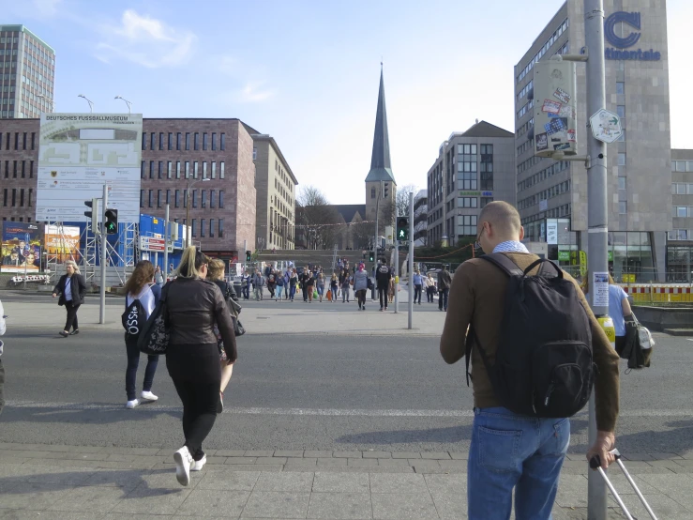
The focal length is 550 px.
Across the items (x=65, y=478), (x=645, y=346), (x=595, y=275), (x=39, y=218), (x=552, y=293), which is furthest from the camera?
(x=39, y=218)

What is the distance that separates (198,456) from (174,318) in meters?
1.08

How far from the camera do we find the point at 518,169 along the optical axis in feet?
238

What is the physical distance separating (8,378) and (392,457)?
20.2ft

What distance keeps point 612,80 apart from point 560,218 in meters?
13.6

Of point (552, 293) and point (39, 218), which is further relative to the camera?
point (39, 218)

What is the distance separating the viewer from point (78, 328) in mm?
13258

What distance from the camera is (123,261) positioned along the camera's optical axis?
3556cm

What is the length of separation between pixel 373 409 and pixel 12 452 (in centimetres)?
363

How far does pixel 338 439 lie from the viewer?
5.27 meters

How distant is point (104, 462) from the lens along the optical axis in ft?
14.6

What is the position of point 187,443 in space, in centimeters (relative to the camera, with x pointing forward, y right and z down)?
(411, -120, 138)

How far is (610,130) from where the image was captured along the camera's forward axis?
11.4 ft

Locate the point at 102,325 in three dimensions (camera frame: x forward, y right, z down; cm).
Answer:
(1459, -650, 174)

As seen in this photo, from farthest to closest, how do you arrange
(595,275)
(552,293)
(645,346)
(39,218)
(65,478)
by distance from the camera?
(39,218) > (645,346) > (65,478) > (595,275) > (552,293)

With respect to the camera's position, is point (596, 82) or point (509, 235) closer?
point (509, 235)

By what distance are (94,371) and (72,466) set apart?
4604 mm

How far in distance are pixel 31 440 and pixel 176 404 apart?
5.59 ft

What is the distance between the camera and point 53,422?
5.77 metres

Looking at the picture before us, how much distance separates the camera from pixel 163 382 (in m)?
7.82

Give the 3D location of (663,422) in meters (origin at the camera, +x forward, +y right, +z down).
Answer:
(5.96, 3.45, 1.77)

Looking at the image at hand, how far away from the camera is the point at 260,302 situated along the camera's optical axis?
2608 cm

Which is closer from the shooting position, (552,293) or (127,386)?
(552,293)
